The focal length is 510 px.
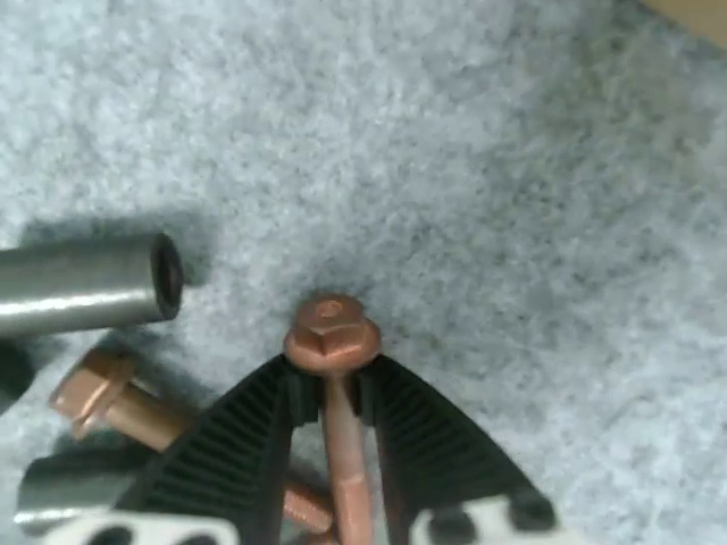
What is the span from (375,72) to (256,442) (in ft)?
0.243

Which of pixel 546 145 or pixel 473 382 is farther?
pixel 473 382

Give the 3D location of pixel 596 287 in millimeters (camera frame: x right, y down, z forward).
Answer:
(56, 4, 122)

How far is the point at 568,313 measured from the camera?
0.124 metres

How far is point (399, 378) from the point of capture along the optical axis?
110mm

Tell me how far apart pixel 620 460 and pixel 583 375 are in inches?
1.26

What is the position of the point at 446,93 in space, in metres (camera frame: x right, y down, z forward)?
(0.017, -0.036, 0.103)

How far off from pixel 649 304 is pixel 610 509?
6.5 cm

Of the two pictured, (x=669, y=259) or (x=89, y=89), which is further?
(x=669, y=259)

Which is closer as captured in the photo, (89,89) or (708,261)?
(89,89)

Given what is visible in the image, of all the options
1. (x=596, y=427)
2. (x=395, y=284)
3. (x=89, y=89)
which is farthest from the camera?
(x=596, y=427)

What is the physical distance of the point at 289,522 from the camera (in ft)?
0.460

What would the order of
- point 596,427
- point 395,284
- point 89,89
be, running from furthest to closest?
point 596,427
point 395,284
point 89,89

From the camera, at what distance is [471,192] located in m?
0.110

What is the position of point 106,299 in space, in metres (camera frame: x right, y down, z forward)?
(-0.048, 0.005, 0.096)

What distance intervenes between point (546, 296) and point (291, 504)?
81mm

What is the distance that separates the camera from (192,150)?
0.336 feet

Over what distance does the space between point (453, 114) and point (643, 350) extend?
78mm

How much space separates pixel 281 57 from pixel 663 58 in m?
0.077

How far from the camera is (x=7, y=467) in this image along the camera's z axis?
0.414 feet

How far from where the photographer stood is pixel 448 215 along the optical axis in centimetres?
11.2

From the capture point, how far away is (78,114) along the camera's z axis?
98mm

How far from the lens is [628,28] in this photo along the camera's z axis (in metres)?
0.101
